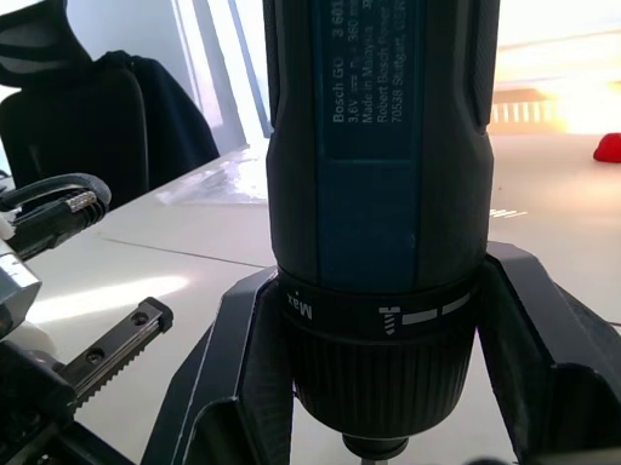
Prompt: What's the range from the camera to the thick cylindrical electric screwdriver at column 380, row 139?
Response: roughly 65 mm

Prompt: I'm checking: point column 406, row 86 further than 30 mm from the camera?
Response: yes

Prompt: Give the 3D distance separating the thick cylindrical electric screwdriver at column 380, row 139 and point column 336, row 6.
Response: roughly 18 mm

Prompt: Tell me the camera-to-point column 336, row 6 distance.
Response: roughly 62 mm

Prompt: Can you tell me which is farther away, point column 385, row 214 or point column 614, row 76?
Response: point column 614, row 76

